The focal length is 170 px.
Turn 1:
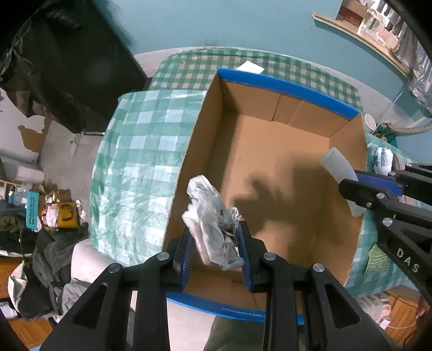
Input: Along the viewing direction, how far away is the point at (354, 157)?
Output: 17.2 cm.
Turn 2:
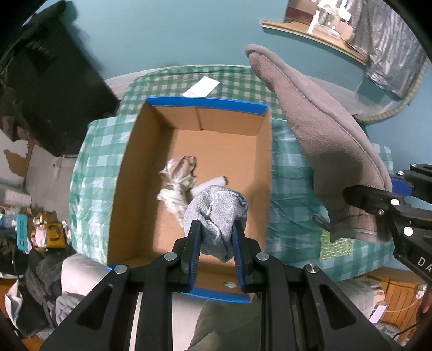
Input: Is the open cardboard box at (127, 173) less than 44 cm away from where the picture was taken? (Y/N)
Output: Y.
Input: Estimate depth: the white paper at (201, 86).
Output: 78.7 cm.
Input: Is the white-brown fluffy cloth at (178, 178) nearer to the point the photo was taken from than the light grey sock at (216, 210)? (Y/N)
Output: N.
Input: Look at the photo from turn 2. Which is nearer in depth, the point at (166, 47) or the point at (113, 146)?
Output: The point at (113, 146).
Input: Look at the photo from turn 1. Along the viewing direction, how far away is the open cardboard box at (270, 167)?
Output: 26.9 cm.
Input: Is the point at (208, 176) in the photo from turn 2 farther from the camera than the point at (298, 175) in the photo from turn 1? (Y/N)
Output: Y.
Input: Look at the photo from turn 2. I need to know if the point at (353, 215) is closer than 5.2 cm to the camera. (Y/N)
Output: N.
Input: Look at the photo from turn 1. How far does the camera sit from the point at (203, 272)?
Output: 24.9 cm.
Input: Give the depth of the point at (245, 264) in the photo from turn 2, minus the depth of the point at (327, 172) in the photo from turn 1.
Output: -17.9 cm.
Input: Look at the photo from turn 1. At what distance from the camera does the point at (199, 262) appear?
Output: 25.4 cm.
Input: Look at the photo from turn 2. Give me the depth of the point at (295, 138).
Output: 34.5 cm.
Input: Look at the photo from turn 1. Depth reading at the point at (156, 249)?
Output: 26.8 cm.
